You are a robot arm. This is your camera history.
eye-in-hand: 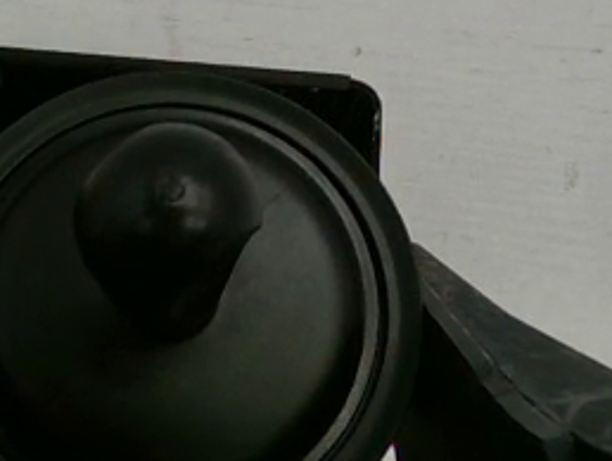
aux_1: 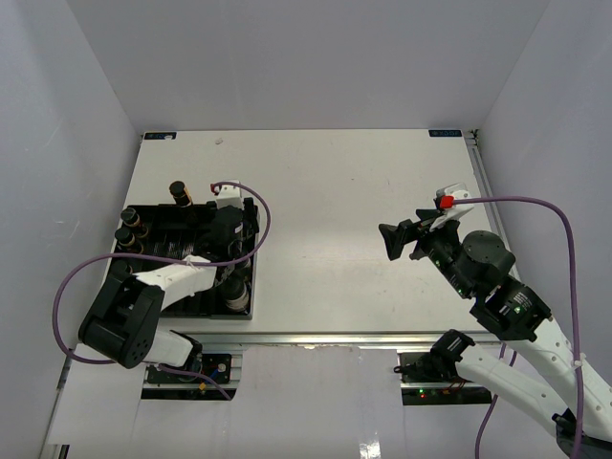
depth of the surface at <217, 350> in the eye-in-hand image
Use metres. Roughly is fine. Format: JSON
{"result_m": 0.10}
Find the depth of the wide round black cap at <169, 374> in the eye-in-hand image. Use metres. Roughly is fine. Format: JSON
{"result_m": 0.10}
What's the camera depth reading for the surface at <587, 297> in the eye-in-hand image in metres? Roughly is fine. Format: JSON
{"result_m": 0.26}
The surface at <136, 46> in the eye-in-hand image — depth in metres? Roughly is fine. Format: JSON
{"result_m": 0.26}
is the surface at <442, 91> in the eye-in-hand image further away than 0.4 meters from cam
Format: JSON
{"result": false}
